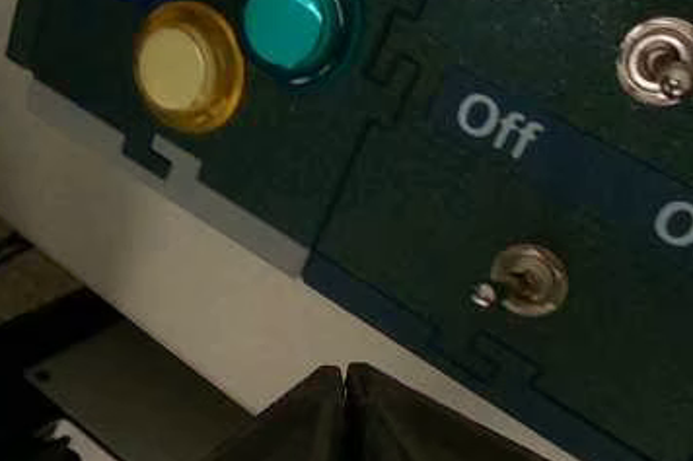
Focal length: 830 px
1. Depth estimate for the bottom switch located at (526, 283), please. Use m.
0.186m.
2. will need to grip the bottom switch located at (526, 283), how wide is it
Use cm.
1.7cm.
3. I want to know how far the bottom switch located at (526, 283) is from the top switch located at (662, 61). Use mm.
54mm.
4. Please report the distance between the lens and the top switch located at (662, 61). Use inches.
6.4in.
